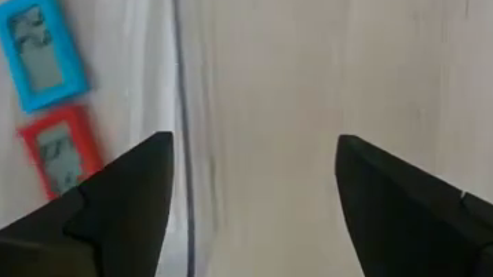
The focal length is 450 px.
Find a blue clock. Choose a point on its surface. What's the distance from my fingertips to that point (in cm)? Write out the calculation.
Where the fingertips would meet: pixel (253, 152), depth ~ 11.0 cm
Blue clock: pixel (44, 58), depth ~ 24.3 cm
Ahead = object depth - fingertip depth = 24.3 - 11.0 = 13.3 cm
Right of the fingertips ~ -10.1 cm
Down from the fingertips ~ -2.8 cm
Straight-line distance = sqrt(ahead**2 + right**2 + down**2) = sqrt(13.3**2 + (-10.1)**2 + (-2.8)**2) = 16.9 cm
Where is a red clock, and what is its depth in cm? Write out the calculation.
Position in the image: (59, 139)
Edges: (35, 162), (93, 136)
Apparent size = sqrt((93 - 35)**2 + (162 - 136)**2) = 64 px
Actual size ~ 3.4 cm
Depth = focal length * actual size / apparent size = 450 * 3.4 / 64 = 23.9 cm
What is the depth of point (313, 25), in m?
0.236
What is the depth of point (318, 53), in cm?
23.5
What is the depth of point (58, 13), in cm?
24.8
